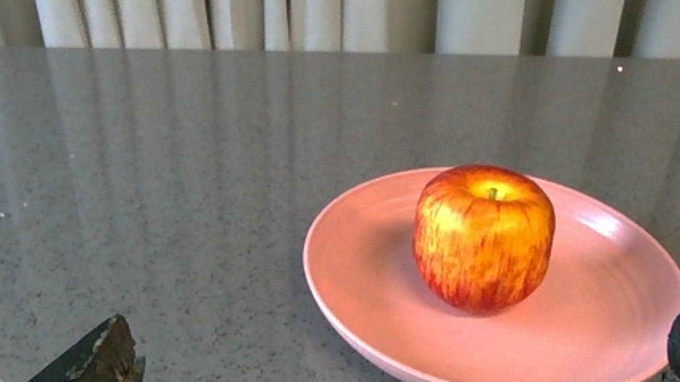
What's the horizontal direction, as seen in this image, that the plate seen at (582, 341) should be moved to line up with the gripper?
left

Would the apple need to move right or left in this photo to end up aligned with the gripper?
left

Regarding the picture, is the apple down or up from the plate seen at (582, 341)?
up

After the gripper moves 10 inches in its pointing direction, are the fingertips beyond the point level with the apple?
yes

